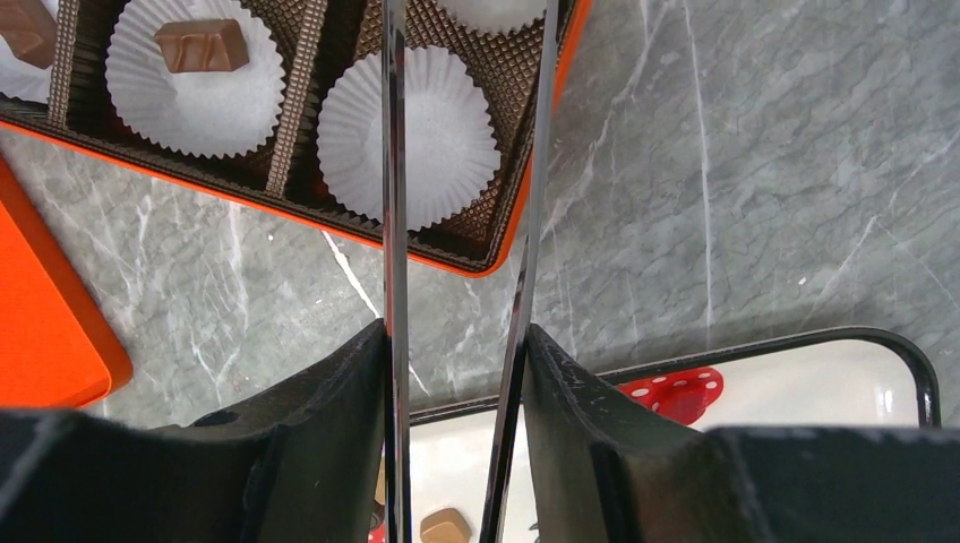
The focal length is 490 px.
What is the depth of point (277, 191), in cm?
21.7
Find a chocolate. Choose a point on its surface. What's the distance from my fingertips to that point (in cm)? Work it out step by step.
Where the fingertips would meet: pixel (458, 331), depth: about 14.9 cm
Chocolate: pixel (202, 44), depth: about 22.8 cm
Forward = object depth - fingertip depth = 22.8 - 14.9 = 7.9 cm
Right of the fingertips: about -12.4 cm
Down from the fingertips: about -12.6 cm
Distance = sqrt(forward^2 + right^2 + down^2) = sqrt(7.9^2 + (-12.4)^2 + (-12.6)^2) = 19.4 cm
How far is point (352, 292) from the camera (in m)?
0.28
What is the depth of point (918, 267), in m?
0.25
